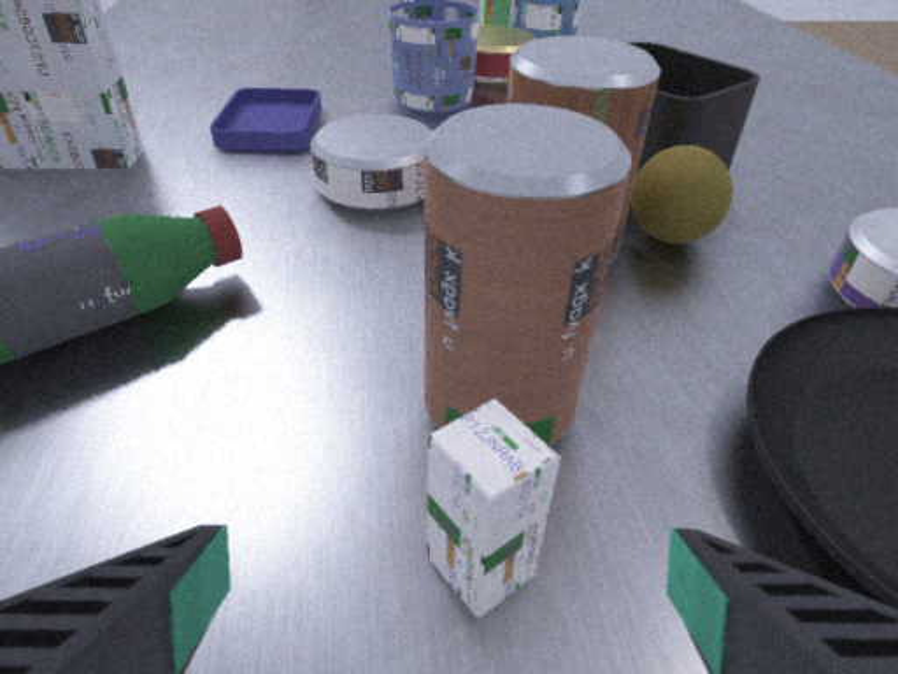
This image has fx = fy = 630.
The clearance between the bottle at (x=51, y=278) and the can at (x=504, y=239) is 12.5cm.
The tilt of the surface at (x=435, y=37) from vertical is 1°.
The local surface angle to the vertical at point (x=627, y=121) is 0°.
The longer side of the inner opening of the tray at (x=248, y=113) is 9.1cm.
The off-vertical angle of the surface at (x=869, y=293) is 0°.
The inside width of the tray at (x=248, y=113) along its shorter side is 6.7cm.
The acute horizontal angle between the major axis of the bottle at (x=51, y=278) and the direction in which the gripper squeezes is 39°.
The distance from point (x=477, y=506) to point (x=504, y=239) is 7.7cm.
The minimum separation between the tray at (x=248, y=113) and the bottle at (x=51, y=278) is 15.0cm.
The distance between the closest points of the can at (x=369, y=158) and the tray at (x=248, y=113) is 4.2cm.
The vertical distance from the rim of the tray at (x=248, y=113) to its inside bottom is 1.2cm.
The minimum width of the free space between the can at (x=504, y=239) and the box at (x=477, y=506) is 2.7cm.
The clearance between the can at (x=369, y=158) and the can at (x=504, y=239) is 14.5cm.
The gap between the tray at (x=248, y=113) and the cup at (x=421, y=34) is 6.5cm.
